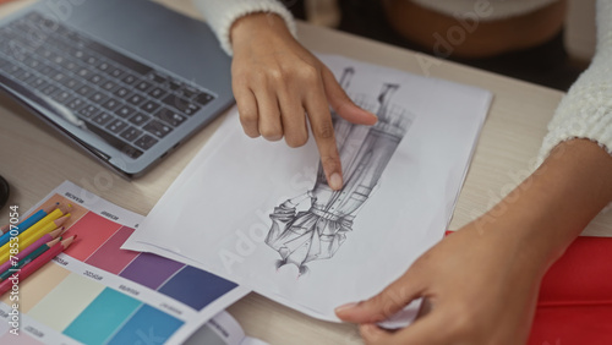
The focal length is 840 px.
From the viewpoint of this photo, the spot at (x=448, y=275) is five hundred fifty-four millimetres away.
The distance from the camera to the white paper sheet seen at (x=283, y=173) is six hundred sixty-two millimetres.
Seen from the camera, the spot at (x=577, y=104) lies at a depth of six hundred forty-nine millimetres.
The camera is separated from the colored pencil seen at (x=44, y=222) by six hundred twenty-eight millimetres.
The distance of the white paper sheet seen at (x=283, y=173) from the colored pencil seen at (x=44, y=222) is about one hundred eighty-five millimetres.
